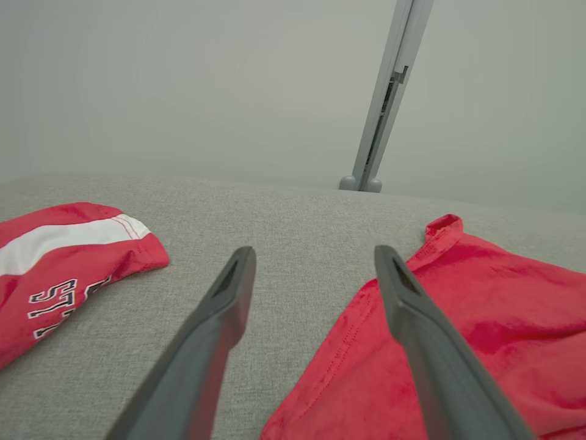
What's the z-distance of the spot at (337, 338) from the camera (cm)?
20.2
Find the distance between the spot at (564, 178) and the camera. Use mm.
794
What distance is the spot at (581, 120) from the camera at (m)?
0.697
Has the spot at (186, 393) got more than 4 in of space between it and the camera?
Nope
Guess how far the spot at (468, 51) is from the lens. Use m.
0.606
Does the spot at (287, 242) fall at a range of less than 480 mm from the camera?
Yep
